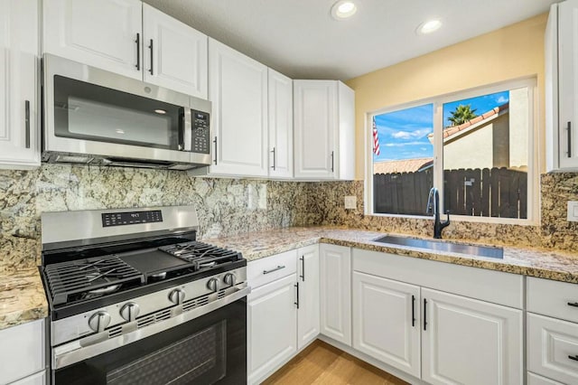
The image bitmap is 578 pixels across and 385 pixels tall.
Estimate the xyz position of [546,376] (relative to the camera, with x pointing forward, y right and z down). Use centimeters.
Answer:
(125, 122, 87)

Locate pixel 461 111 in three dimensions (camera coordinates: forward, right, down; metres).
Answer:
(2.12, 1.38, -0.65)

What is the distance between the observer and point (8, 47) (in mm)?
1031

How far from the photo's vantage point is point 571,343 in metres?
1.19

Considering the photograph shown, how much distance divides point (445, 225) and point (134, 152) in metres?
2.16

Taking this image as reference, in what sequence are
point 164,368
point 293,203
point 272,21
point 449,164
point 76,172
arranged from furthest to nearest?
point 293,203 → point 449,164 → point 272,21 → point 76,172 → point 164,368

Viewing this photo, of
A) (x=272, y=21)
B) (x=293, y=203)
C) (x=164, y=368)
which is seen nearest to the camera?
(x=164, y=368)

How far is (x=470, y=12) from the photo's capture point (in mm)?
1664

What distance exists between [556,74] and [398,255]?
130 centimetres

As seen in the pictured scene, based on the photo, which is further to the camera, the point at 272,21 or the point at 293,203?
the point at 293,203

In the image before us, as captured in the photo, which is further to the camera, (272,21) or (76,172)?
(272,21)

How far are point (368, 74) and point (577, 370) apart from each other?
2412 mm

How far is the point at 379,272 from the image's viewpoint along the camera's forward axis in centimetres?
181

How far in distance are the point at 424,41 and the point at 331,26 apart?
75cm

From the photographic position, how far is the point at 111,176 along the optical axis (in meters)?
1.54

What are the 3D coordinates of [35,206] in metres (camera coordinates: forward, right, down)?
(1.30, -1.25, 0.07)

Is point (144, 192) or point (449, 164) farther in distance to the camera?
point (449, 164)

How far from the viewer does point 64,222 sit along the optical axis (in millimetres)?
1332

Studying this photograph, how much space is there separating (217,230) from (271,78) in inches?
50.5

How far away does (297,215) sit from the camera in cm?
284

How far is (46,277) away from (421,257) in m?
1.89

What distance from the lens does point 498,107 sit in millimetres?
1971

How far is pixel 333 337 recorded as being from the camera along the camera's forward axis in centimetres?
207
